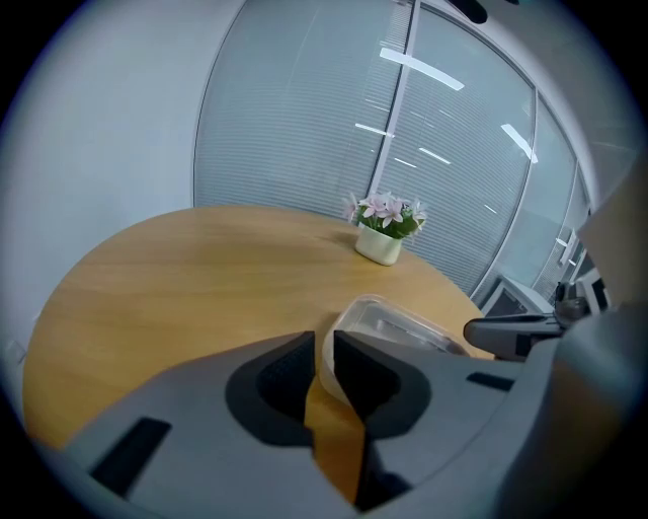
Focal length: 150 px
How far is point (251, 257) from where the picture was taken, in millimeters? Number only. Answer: 269
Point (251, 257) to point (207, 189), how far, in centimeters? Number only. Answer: 81.2
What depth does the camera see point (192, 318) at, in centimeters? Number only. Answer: 13.3
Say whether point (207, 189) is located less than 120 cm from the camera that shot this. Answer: yes
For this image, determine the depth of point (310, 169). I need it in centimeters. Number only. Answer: 66.8
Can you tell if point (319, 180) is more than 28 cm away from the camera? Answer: yes
